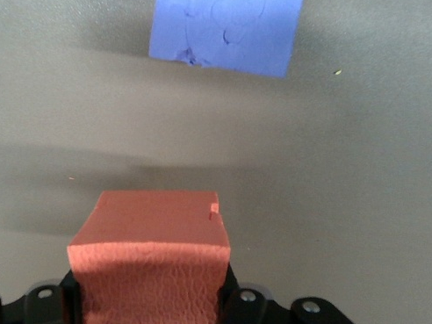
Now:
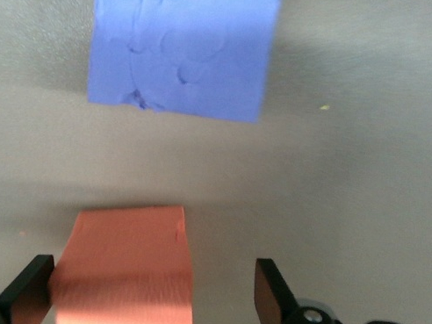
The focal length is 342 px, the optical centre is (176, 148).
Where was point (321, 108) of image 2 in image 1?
[335, 73]
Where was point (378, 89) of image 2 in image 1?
[386, 57]
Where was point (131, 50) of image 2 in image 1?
[187, 15]
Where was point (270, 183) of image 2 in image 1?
[287, 139]
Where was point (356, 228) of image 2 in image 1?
[360, 181]
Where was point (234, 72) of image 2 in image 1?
[269, 35]
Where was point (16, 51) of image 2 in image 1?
[73, 17]
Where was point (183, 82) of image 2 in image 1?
[227, 43]
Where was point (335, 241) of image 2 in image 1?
[342, 192]
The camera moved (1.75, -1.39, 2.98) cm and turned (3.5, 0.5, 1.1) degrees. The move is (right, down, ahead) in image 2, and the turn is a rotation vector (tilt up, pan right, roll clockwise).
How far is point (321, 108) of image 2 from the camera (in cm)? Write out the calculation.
In image 1: (335, 73)
Lens distortion: small
Without the rotation = (335, 73) rotated by (-3.5, -0.5, -1.1) degrees = (328, 92)
Shift in y = 92 - 108 = -16 px
Pixels from centre = 92 - 148 = -56 px
Depth = (focal length * move down - pixels from centre * move ahead) / shift = (342 * (-1.39) - (-56) * 2.98) / (-16) = (-475.38 - (-166.88)) / (-16) = -308.5 / (-16) = 19.3 cm
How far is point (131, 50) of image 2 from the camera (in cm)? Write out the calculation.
In image 1: (187, 15)
Lens distortion: small
Without the rotation = (187, 15) rotated by (-3.5, -0.5, -1.1) degrees = (182, 38)
Shift in x = 182 - 131 = 51 px
Pixels from centre = 182 - 176 = 6 px
Depth = (focal length * move right - pixels from centre * move ahead) / shift = (342 * 1.75 - 6 * 2.98) / 51 = (598.5 - 17.88) / 51 = 580.62 / 51 = 11.4 cm
